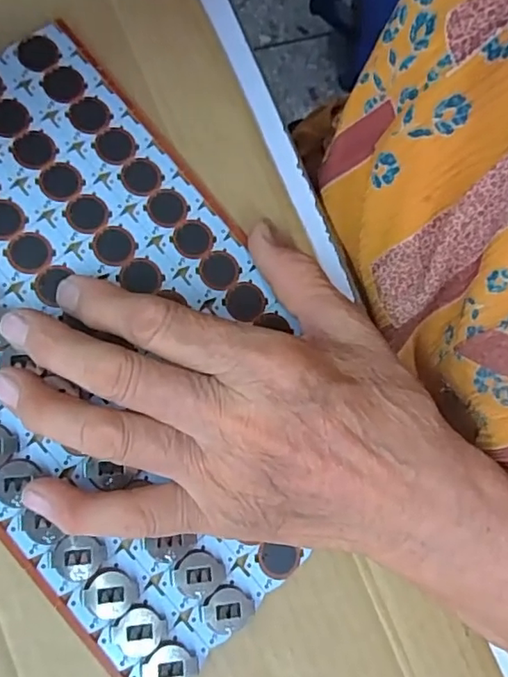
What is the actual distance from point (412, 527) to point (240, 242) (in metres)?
0.137

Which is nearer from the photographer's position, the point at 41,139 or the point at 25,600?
the point at 25,600

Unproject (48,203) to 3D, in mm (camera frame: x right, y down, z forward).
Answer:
(-89, -57, 229)

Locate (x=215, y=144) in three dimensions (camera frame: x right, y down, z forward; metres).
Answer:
(-0.020, -0.090, 0.262)

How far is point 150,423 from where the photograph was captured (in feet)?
0.620

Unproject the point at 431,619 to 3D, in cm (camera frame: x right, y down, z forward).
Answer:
(7.4, 12.0, 23.8)

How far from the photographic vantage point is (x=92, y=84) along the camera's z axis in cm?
24.7

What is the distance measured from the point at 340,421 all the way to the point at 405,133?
11.5 centimetres

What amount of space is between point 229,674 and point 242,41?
287 millimetres

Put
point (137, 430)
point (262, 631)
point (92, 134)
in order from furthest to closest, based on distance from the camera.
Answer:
point (92, 134) → point (262, 631) → point (137, 430)

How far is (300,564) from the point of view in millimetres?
226

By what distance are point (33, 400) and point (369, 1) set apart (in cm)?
145.0

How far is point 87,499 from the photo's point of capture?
190mm

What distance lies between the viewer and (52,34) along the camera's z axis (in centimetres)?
24.7

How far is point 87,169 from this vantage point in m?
0.238

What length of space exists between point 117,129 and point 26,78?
4.4 cm

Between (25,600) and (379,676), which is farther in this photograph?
(379,676)

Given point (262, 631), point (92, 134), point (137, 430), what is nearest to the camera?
point (137, 430)

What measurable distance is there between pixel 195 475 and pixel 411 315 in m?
0.123

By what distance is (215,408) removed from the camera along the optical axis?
18.6 centimetres

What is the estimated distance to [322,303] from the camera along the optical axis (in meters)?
0.227

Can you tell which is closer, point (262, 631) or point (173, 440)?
point (173, 440)

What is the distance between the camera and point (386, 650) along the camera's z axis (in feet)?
0.762
